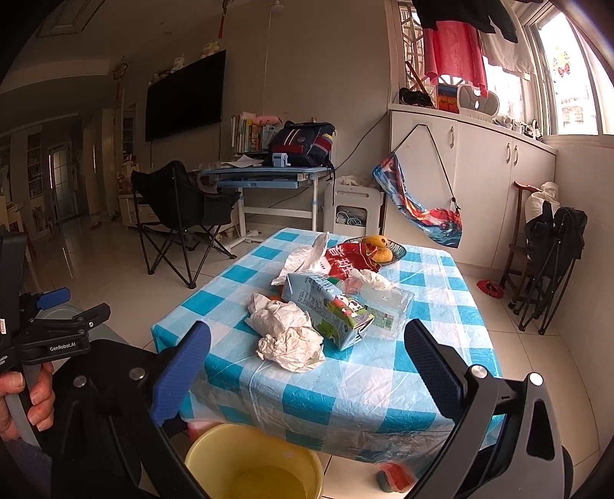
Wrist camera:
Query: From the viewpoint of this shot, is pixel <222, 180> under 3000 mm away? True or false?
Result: True
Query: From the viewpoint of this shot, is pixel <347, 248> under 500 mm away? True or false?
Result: True
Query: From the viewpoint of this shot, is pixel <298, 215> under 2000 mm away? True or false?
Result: True
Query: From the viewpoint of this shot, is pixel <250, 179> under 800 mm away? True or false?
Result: False
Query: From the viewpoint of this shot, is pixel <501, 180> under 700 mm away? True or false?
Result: False
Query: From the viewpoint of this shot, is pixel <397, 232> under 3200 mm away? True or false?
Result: True
